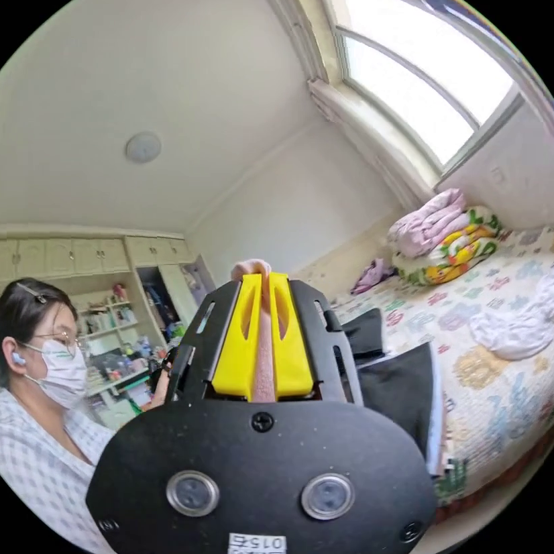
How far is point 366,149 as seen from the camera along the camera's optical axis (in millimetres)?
2044

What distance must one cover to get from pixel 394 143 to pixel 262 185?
234.6 cm

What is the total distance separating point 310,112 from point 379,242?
2388mm

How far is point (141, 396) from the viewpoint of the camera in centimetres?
207.2

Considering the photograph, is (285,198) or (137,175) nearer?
(137,175)

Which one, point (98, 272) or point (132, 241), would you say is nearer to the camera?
point (98, 272)

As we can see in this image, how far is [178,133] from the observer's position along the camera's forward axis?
6.051 ft

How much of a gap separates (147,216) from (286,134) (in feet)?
9.669

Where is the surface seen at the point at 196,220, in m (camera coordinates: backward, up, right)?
(-3.910, 1.267, -1.797)

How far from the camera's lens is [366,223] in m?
2.645

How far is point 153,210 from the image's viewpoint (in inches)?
114.67

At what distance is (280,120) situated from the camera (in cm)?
238.5

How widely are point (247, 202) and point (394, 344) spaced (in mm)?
3312

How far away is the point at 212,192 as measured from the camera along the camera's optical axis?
3361 millimetres

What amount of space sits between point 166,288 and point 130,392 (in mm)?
1922

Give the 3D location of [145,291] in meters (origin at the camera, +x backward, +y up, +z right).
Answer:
(-2.895, -0.261, -2.354)

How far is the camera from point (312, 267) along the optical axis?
3.077m

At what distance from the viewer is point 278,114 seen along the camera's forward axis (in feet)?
7.382

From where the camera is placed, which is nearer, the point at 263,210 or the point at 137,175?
the point at 137,175

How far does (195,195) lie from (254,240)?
56.68 inches

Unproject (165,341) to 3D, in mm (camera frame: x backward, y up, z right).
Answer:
(-2627, -1042, -1797)
